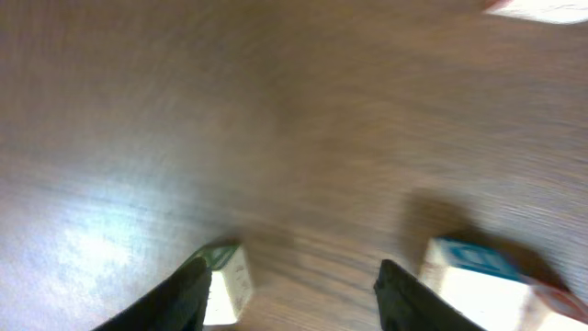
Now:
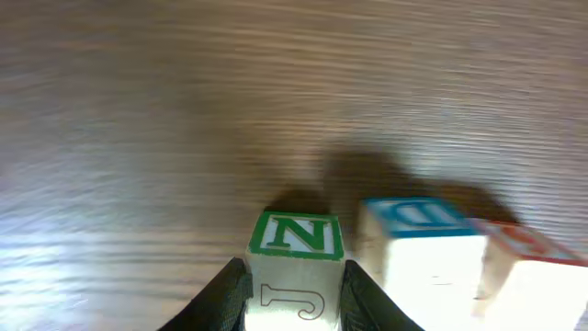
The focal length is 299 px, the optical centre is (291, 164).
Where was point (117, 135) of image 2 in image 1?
[275, 155]
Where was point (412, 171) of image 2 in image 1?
[478, 225]
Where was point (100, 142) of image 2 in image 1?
[264, 156]
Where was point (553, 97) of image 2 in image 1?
out of view
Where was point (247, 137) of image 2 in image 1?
[359, 174]
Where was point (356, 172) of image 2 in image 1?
[432, 215]
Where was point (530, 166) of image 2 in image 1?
[587, 246]
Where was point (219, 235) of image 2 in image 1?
[321, 237]
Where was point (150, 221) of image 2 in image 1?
[278, 215]
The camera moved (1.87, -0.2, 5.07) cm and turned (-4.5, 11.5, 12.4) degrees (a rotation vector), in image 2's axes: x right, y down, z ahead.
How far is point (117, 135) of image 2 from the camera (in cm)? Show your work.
Same point in image 1: (275, 155)
Lens distortion: small
Corrected for the turn = (275, 155) rotated by (4.5, -11.5, -12.4) degrees = (209, 141)
Shift in x = 209 - 117 = 92 px
Pixels from centre = 209 - 291 = -82 px
Depth = (focal length * move right - pixels from centre * move ahead) / shift = (299 * 1.87 - (-82) * 5.07) / 92 = (559.13 - (-415.74)) / 92 = 974.87 / 92 = 10.6 cm
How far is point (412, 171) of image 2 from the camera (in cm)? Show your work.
Same point in image 1: (478, 225)
Lens distortion: small
Corrected for the turn = (478, 225) rotated by (4.5, -11.5, -12.4) degrees = (407, 165)
Shift in y = 165 - 171 = -6 px, too small to triangulate
Depth: about 11.4 cm
